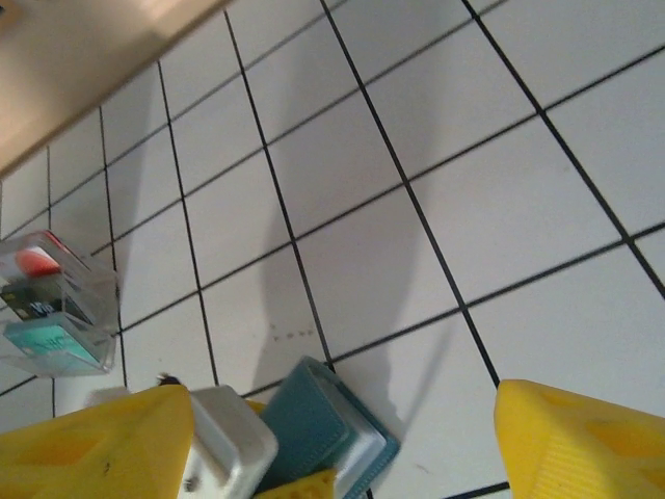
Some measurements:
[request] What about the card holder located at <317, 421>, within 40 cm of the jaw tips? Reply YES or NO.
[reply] YES.
